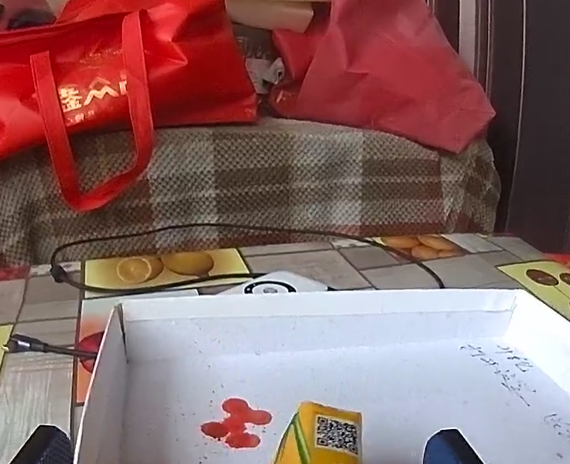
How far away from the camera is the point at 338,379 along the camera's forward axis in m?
0.273

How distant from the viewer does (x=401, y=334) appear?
12.34 inches

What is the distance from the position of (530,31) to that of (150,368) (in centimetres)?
74.8

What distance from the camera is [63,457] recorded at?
0.090 m

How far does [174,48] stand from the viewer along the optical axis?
511mm

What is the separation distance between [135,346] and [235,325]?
0.062m

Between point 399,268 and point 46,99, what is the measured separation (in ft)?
1.385

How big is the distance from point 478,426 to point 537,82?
2.135ft

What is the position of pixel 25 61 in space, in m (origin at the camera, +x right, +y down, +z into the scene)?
(-0.300, -0.217, 0.488)

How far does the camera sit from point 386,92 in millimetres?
602

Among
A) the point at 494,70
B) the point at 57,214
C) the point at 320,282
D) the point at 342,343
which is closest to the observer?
the point at 342,343

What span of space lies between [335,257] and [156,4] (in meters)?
0.373

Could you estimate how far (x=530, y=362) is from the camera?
0.998ft

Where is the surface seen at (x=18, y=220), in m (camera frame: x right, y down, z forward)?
(-0.325, -0.024, 0.523)

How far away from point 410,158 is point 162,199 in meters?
0.326

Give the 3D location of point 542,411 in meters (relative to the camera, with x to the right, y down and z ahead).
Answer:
(0.162, 0.103, 0.249)

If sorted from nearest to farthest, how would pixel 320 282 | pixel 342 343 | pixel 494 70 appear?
pixel 342 343, pixel 320 282, pixel 494 70

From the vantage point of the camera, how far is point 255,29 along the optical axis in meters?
0.716

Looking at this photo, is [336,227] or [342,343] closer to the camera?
[342,343]

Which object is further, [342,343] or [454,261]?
[454,261]

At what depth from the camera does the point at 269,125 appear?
0.638 m

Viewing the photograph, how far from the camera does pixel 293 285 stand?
0.410 m
